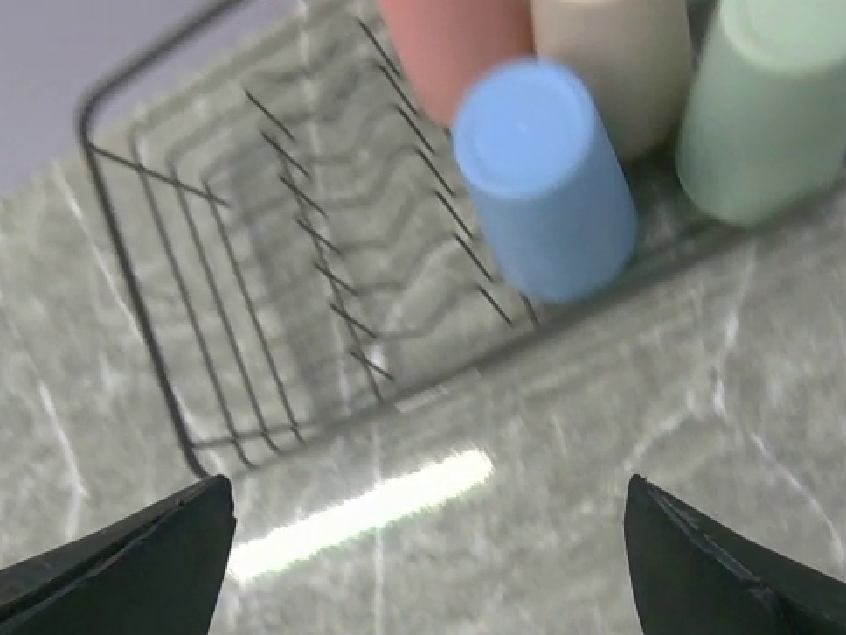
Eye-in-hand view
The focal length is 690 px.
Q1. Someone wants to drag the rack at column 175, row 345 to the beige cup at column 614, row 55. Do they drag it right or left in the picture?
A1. Right.

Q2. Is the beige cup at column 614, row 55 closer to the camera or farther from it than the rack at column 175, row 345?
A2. Closer.

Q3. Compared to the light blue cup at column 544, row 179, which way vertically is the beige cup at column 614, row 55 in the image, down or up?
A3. Up.

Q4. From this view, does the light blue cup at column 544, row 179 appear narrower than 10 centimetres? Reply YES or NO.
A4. YES.

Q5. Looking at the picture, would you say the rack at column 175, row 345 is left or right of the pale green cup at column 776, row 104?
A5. Left.

